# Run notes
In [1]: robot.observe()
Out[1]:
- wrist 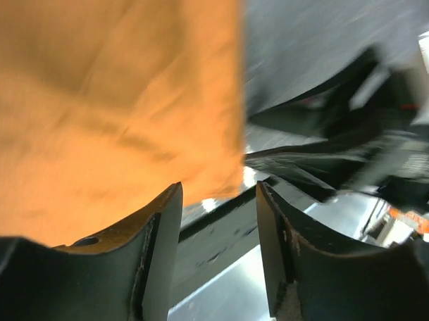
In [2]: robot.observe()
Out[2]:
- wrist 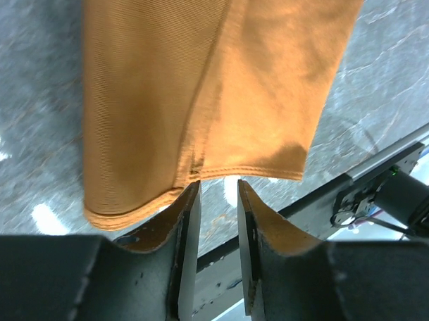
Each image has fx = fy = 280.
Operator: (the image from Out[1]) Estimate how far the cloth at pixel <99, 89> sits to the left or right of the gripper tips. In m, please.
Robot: Left 0.073 metres
